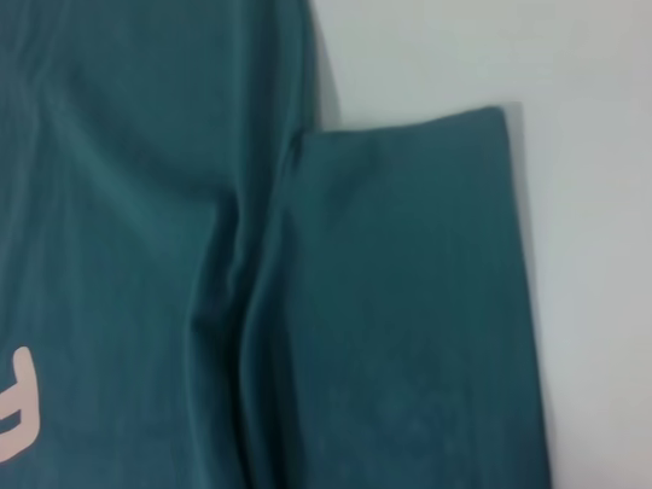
What's the camera's distance to point column 15, row 319 in centimetres?
Answer:
35.1cm
How much larger is the depth of point column 248, row 371 than that of point column 626, row 437 in centimetres?
Answer:
5.9cm
Estimate depth: point column 313, row 449. Give it in centimetres.
Answer:
24.6cm
Need the farther of point column 436, row 420 and point column 185, row 144 from the camera.
Answer:
Point column 185, row 144
Looking at this photo, what's the depth of point column 35, row 438 in centimetres?
Answer:
32.0cm
Measure point column 35, row 438 to point column 15, row 319, straight line. Give it in centimetres.
Answer:
6.2cm
